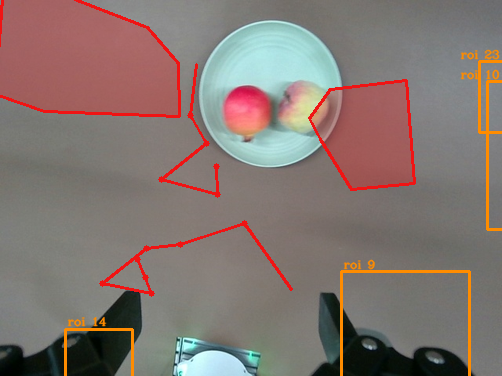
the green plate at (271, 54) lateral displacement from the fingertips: right by 0.043 metres
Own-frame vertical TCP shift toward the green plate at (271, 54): up
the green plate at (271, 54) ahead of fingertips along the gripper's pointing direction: 0.350 metres
